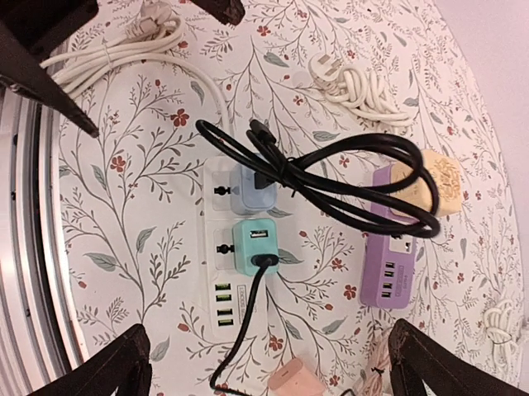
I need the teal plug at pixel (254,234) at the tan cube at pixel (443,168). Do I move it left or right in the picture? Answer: right
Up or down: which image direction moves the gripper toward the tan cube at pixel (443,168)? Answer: up
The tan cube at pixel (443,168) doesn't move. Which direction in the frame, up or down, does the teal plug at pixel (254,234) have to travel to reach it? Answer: up
